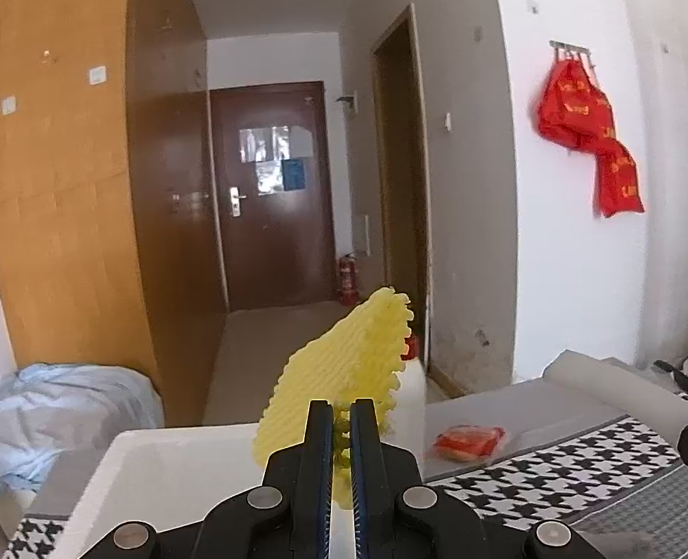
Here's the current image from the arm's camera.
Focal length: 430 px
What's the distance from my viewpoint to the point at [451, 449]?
around 18.3 in

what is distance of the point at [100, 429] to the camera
around 39.0 in

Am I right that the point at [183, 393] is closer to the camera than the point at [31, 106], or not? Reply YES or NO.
NO

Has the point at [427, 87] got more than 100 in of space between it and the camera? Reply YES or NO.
NO

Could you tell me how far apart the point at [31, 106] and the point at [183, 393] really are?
around 51.2 in

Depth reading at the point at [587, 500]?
around 14.0 in

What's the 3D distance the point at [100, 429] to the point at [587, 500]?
around 44.5 in

